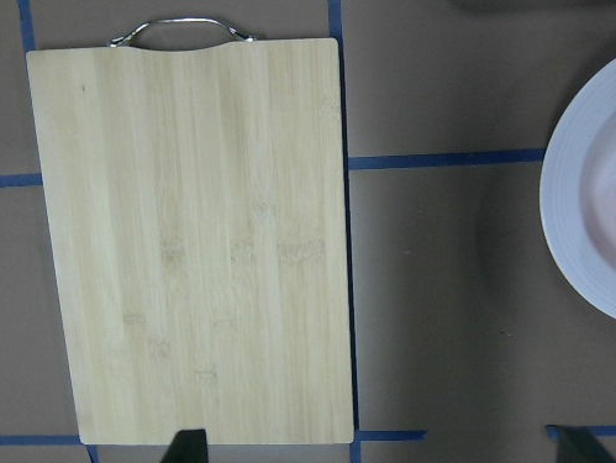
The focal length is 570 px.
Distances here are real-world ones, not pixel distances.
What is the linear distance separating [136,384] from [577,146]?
41.0cm

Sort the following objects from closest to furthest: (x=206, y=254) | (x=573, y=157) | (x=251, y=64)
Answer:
(x=573, y=157) < (x=251, y=64) < (x=206, y=254)

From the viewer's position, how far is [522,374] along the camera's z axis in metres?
0.475

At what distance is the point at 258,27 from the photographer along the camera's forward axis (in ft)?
1.450

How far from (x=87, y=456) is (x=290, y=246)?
276 mm

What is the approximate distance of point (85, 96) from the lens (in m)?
0.462

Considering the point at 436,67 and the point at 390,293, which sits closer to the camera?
the point at 436,67

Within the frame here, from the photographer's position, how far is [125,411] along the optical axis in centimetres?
51.1

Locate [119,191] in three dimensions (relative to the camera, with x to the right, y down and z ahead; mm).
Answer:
(-154, -32, 474)

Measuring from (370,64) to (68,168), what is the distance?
0.258 m

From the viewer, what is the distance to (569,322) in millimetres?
464

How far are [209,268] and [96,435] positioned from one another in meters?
0.190

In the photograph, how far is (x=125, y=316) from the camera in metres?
0.494

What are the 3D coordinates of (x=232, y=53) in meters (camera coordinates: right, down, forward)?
(-0.058, -0.137, 0.444)

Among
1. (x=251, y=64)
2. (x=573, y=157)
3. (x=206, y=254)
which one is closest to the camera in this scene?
(x=573, y=157)

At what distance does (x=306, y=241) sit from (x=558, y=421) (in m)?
0.267

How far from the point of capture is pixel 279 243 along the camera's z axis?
1.537 feet

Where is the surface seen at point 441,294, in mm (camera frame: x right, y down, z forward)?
(111, 52, 469)

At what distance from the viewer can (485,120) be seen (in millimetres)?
439

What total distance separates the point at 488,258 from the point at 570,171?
0.094 m

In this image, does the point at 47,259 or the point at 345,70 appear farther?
the point at 47,259

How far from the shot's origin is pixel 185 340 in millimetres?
492
